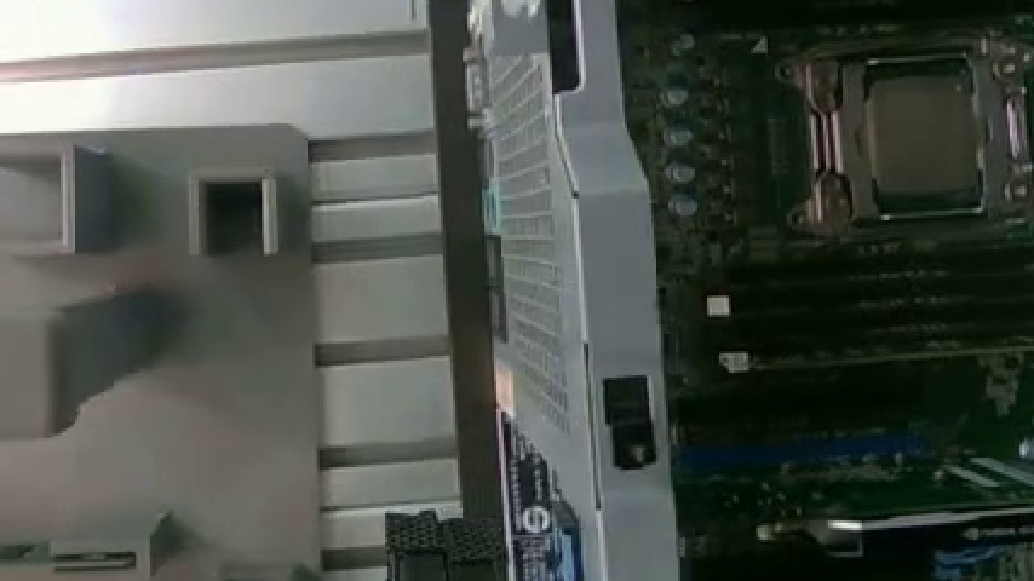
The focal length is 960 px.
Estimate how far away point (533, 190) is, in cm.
25.5
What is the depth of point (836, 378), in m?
0.356
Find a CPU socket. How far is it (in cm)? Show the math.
Position in the image: (921, 129)
Opposite edges: (810, 143), (1028, 125)
Apparent size = sqrt((1028 - 810)^2 + (143 - 125)^2) = 219 px
Real size ≈ 8.4 cm
Distance = focal length * real size / apparent size = 960 * 8.4 / 219 = 36.8 cm
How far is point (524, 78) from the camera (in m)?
0.261
